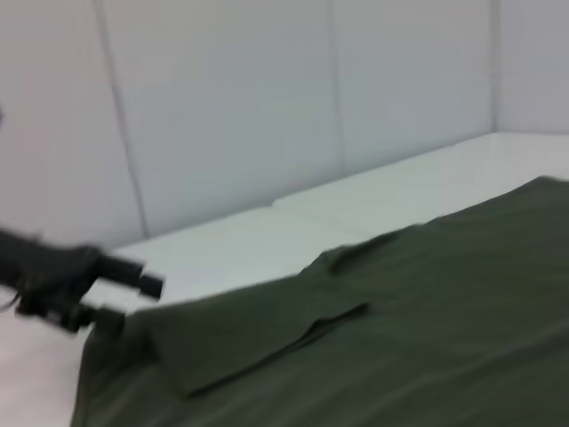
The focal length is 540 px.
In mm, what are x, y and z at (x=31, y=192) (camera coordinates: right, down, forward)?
(-360, -31, 758)

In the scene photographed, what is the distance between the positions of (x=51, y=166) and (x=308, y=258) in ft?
1.296

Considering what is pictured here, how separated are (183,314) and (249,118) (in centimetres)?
45.6

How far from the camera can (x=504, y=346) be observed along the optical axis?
41.0 cm

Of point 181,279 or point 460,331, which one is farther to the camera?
point 181,279

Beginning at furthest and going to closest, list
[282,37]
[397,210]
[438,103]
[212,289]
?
[438,103], [282,37], [397,210], [212,289]

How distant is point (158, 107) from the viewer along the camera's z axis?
0.817m

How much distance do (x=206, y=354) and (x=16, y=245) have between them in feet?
0.592

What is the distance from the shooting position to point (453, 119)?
1113 millimetres

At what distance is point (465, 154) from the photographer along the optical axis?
3.404 feet

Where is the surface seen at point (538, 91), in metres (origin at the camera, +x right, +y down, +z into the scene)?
(0.488, -0.243, 1.069)

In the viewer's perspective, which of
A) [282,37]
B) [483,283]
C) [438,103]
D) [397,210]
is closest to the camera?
[483,283]

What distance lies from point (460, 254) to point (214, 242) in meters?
0.337

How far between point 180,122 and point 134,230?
7.20 inches

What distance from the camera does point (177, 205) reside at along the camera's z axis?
34.07 inches

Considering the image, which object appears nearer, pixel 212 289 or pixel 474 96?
pixel 212 289

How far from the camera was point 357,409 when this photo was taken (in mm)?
364

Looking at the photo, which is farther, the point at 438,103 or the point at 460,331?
the point at 438,103

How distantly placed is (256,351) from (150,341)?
0.102 metres

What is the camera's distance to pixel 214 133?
0.869m

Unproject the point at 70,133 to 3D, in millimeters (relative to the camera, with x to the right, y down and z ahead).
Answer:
(-310, -115, 768)

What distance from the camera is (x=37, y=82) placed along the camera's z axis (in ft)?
2.409

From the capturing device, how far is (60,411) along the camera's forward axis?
1.384 ft
